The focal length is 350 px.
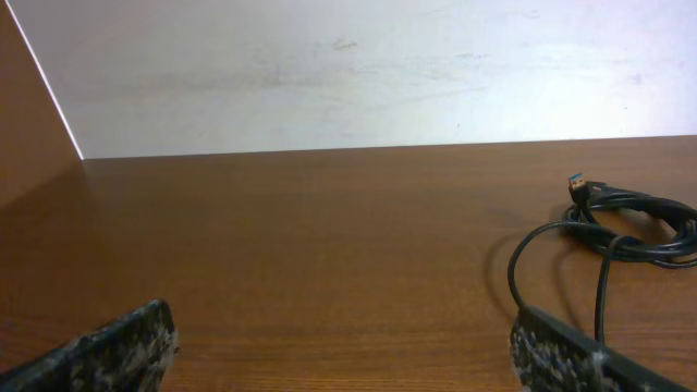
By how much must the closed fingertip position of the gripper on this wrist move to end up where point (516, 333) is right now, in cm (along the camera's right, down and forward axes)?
(4.6, 0.3, -0.1)

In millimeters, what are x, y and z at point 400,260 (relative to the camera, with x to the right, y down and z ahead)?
(52, 66, 365)

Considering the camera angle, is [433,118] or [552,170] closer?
[552,170]

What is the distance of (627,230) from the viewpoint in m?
0.384

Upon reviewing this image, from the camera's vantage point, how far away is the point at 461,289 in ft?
1.070

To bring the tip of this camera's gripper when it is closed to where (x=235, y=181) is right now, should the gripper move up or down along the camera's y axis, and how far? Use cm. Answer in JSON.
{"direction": "up", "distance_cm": 5.8}

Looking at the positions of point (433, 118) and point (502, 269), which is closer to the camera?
point (502, 269)

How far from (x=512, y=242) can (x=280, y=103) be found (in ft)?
1.366

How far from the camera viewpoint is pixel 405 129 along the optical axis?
60.5 cm

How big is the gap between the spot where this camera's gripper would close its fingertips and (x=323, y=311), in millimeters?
229

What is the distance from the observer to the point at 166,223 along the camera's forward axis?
0.452 m

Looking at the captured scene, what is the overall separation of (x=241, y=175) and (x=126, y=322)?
1.643ft

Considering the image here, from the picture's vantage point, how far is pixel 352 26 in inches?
20.85

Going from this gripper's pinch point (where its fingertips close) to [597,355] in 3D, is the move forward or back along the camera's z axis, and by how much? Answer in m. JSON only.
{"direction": "back", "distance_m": 0.029}

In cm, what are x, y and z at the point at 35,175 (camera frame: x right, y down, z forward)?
(-51.5, -3.5, 57.2)

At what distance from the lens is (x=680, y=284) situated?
315 mm

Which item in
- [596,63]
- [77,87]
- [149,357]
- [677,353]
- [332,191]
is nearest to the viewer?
[149,357]

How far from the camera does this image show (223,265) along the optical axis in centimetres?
37.6

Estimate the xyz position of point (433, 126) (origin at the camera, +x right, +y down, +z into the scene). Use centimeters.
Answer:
(14.3, -11.9, 60.1)

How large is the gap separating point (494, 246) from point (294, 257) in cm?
21.4

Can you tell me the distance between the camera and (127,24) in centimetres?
54.3

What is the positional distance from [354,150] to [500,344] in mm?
408

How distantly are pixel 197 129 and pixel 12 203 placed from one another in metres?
0.289

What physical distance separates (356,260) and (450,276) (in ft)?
0.311

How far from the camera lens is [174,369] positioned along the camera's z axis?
0.272 m

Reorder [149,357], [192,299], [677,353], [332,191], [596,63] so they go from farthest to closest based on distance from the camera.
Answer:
[596,63]
[332,191]
[192,299]
[677,353]
[149,357]
